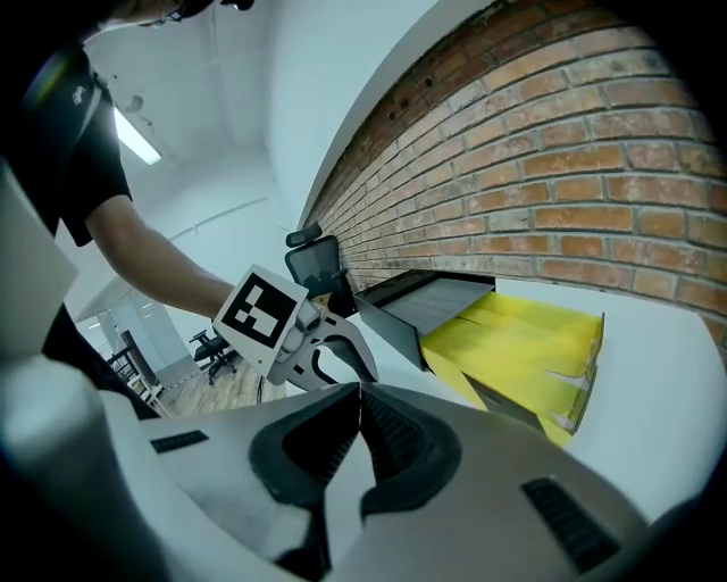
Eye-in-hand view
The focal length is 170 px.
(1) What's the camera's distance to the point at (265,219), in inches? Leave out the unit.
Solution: 86.4
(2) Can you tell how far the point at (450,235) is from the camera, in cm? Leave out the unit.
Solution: 51.3
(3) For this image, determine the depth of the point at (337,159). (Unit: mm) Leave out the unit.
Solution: 852
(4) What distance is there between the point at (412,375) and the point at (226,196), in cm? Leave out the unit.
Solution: 306.5
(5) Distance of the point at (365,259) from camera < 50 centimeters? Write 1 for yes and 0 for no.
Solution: 0
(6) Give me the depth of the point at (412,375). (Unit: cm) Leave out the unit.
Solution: 23.9
